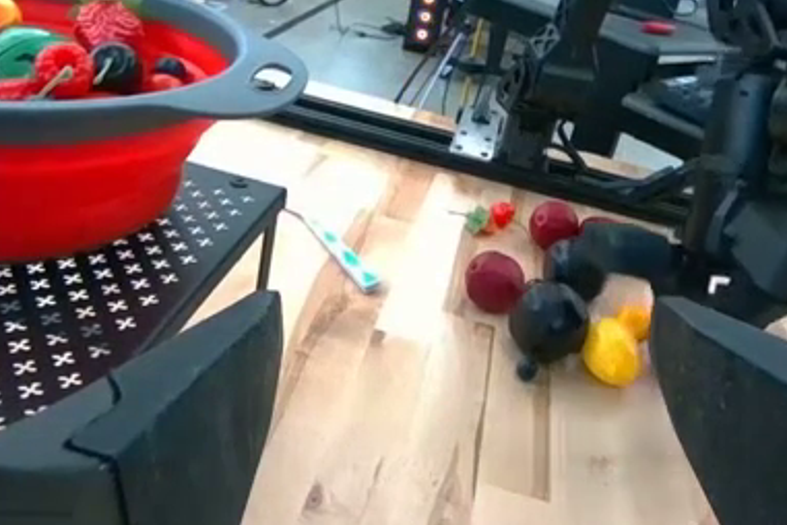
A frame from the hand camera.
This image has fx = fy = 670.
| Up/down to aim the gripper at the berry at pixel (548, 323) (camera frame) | Down |
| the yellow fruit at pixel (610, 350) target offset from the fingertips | Right by 13.3 centimetres / down by 20.5 centimetres / forward by 31.7 centimetres |
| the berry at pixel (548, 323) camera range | 47.7 centimetres |
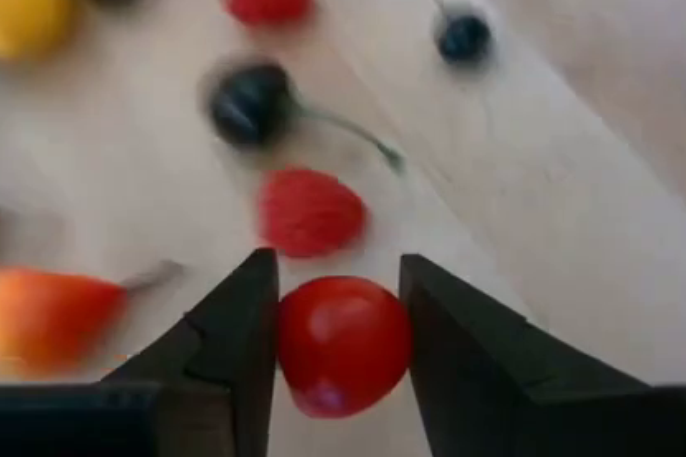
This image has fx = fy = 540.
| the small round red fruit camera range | 8.5 centimetres |
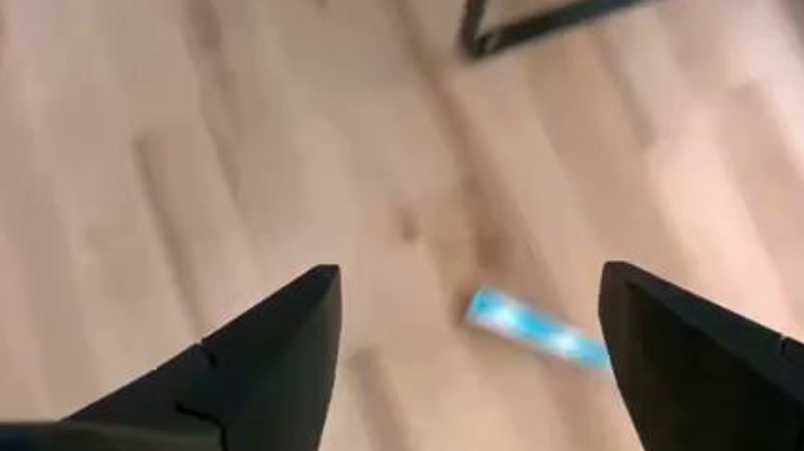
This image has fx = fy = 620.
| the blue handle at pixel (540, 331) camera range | 32.3 centimetres |
